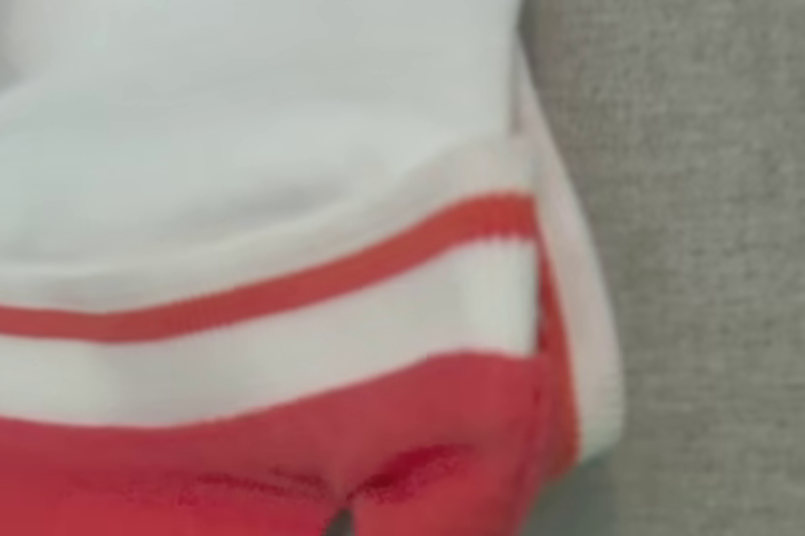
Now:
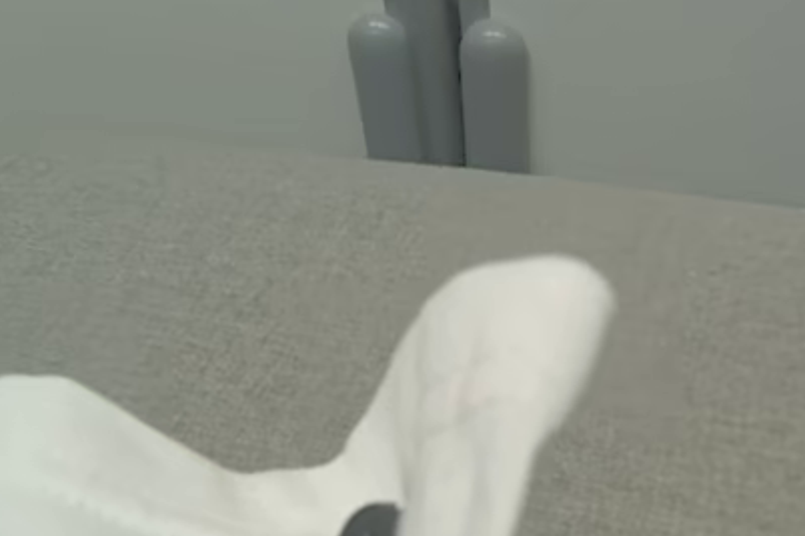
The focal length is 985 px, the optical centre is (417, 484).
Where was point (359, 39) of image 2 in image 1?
out of view
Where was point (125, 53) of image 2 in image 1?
out of view
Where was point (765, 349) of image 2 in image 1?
out of view
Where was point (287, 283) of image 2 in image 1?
out of view
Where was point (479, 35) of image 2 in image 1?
out of view
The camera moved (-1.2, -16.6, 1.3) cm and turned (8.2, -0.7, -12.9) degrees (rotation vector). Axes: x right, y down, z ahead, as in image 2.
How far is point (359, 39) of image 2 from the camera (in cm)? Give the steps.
In image 1: out of view, so can't triangulate
Depth ~ 59.7 cm
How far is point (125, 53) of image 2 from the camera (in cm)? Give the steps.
In image 1: out of view, so can't triangulate
Depth ~ 67.8 cm
